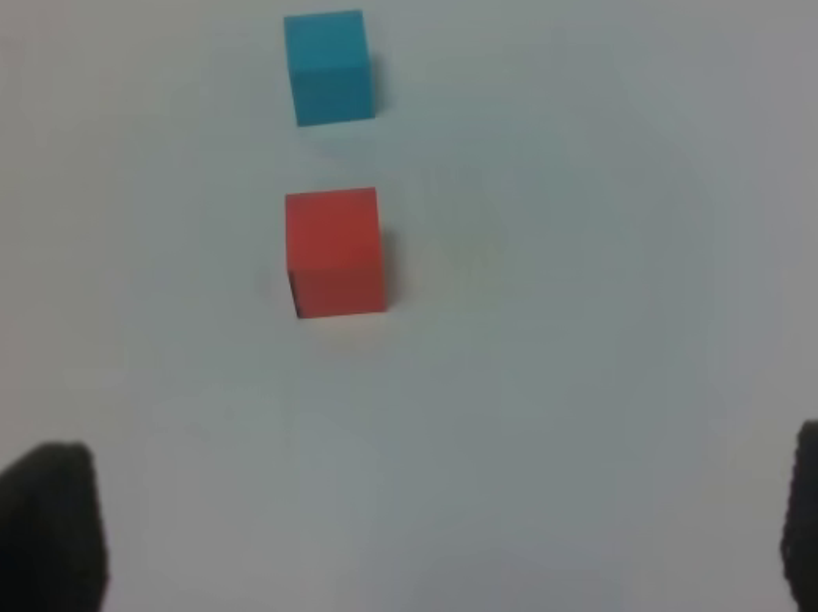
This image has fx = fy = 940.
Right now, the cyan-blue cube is 37.5 cm from the gripper tips.
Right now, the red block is 28.0 cm from the gripper tips.
